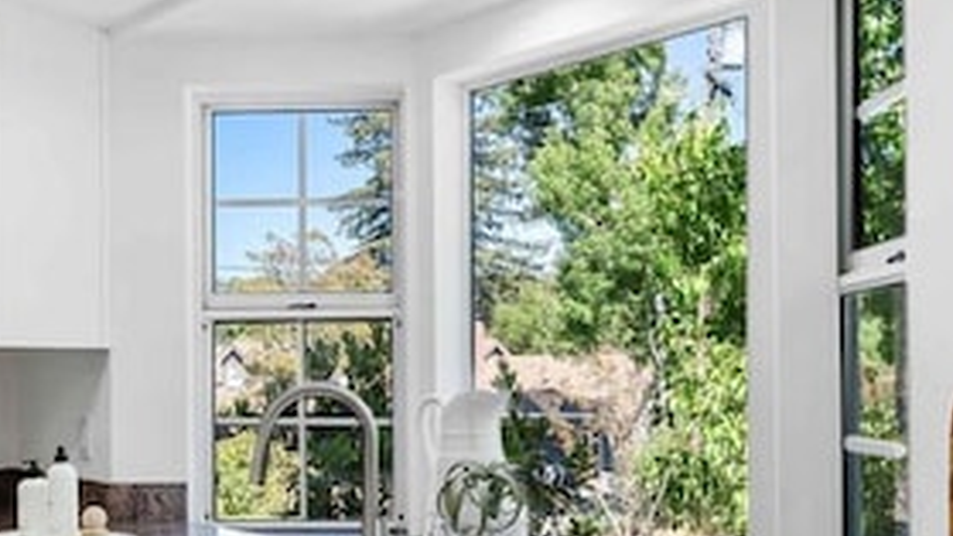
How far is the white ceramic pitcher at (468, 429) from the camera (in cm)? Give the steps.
Edge pixels: (418, 415), (507, 415)
Physical size ~ 17.8 cm
Size in the image = 507 - 418 = 89 px
Focal length ~ 1080 px
Depth = focal length * physical size / size in the image = 1080 * 17.8 / 89 = 216.0 cm
